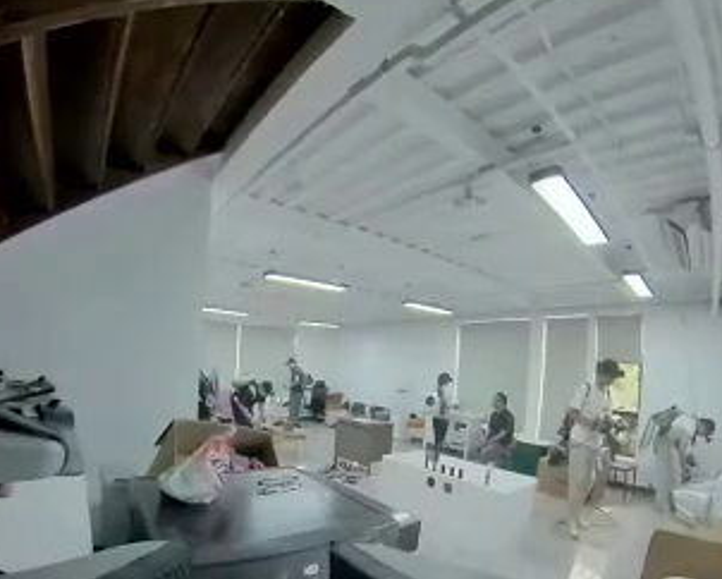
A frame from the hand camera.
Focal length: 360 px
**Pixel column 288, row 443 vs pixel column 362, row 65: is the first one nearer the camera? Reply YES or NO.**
NO.

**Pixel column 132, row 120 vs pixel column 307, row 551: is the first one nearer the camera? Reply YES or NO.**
NO.

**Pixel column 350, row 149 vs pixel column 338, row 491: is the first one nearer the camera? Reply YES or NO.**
NO.

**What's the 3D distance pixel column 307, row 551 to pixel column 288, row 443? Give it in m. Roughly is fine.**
Just about 5.1 m.

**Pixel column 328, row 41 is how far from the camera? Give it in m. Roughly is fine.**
Depth: 1.3 m.

